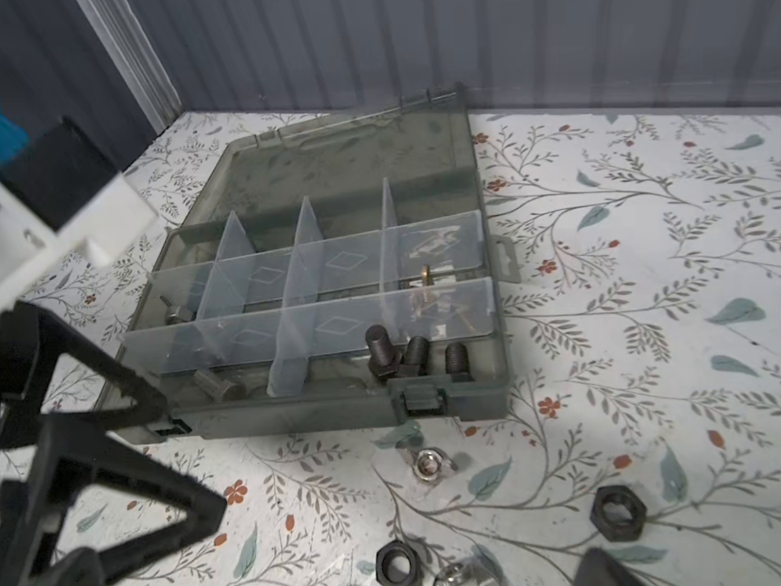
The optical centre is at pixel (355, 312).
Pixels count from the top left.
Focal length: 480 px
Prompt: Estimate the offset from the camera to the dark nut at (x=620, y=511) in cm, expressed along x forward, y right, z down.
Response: (25.5, 15.0, 10.4)

